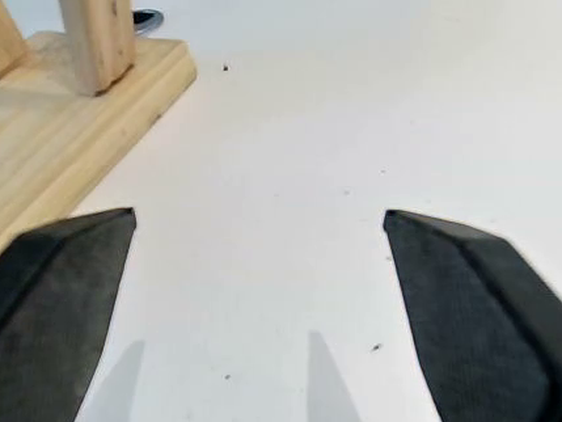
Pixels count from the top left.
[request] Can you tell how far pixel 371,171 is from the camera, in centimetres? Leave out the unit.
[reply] 19.3
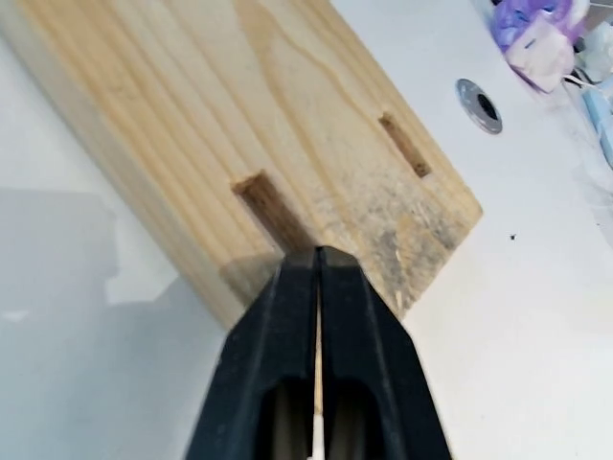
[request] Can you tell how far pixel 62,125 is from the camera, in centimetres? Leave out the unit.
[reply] 10.2
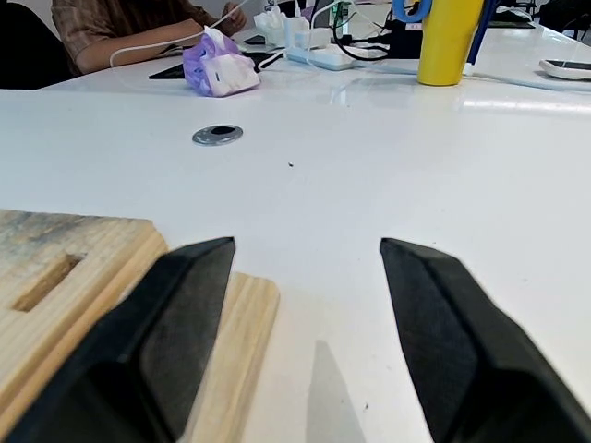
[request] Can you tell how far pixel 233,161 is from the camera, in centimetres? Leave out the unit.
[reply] 28.4
